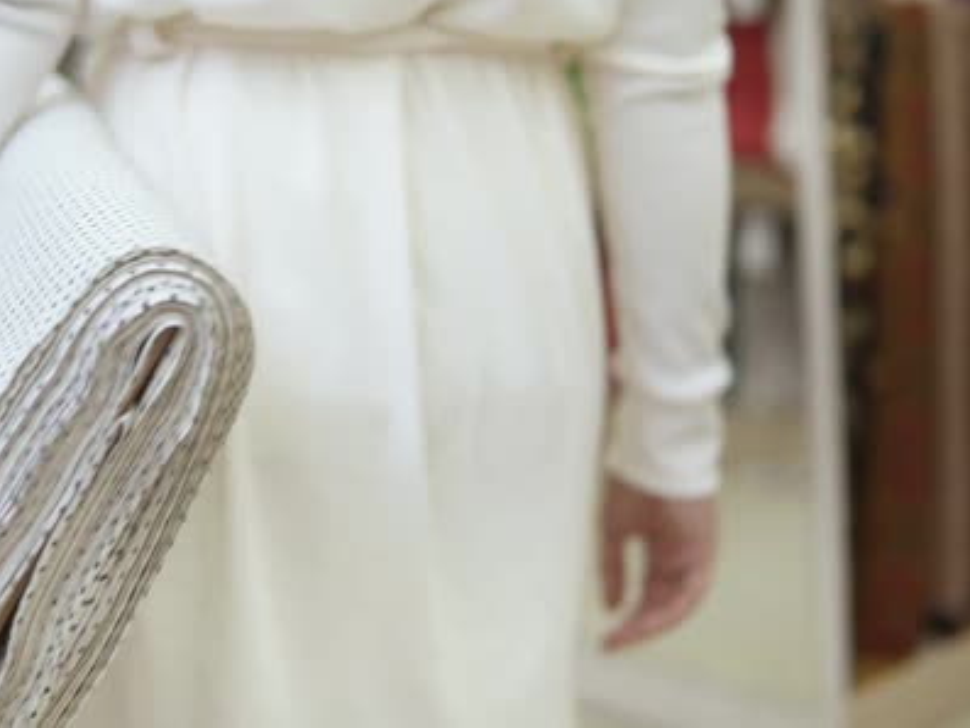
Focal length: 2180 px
At what distance from the camera does the fabric belt at waist located at (323, 42) appear (metres)? Number only.
1.40

